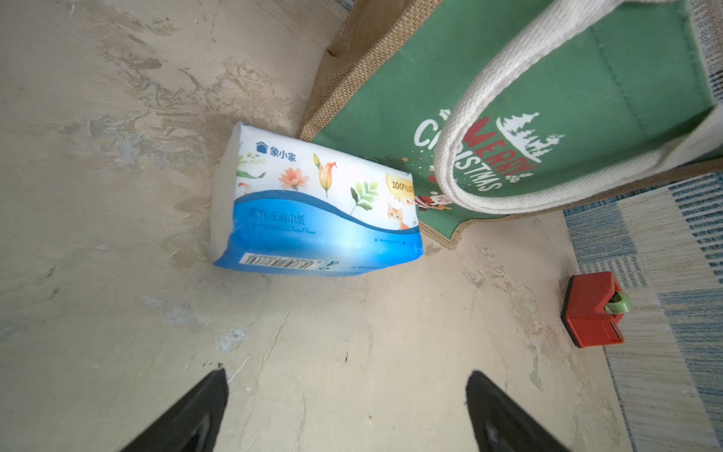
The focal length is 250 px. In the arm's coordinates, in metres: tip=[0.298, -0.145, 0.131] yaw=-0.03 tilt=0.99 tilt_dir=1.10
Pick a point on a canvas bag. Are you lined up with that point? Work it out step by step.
Canvas bag: at (576, 87)
Going straight down, the gripper lands at: (263, 346)
Gap right in the image ~ 0.107 m
Gap up in the image ~ 0.129 m
Image right, in the arm's axes = (cos(yaw), sin(yaw)) = (cos(-0.03), sin(-0.03)) = (1.000, -0.030)
Image up, in the arm's axes = (-sin(yaw), cos(yaw)) = (0.030, 1.000)
Move = gap right * image right + gap up * image up = 0.107 * (1.000, -0.030) + 0.129 * (0.030, 1.000) = (0.111, 0.126) m
Goal = tip + move = (0.298, -0.145) + (0.111, 0.126) = (0.409, -0.019) m
Distance to move = sqrt(0.111**2 + 0.126**2) = 0.168 m
Lined up (within 0.02 m)? 0.168 >= 0.02, so no
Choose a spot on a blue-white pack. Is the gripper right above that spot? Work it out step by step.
Blue-white pack: at (312, 211)
Going straight down, the gripper lands at: (263, 346)
Gap right in the image ~ -0.005 m (as if seen from straight overhead; perspective puts the point's pixel right of the landing spot)
Gap up in the image ~ 0.068 m
Image right, in the arm's axes = (cos(yaw), sin(yaw)) = (cos(-0.03), sin(-0.03)) = (1.000, -0.030)
Image up, in the arm's axes = (-sin(yaw), cos(yaw)) = (0.030, 1.000)
Move = gap right * image right + gap up * image up = -0.005 * (1.000, -0.030) + 0.068 * (0.030, 1.000) = (-0.003, 0.068) m
Goal = tip + move = (0.298, -0.145) + (-0.003, 0.068) = (0.295, -0.077) m
Distance to move = sqrt((-0.003)**2 + 0.068**2) = 0.068 m
Lined up (within 0.02 m)? 0.068 >= 0.02, so no
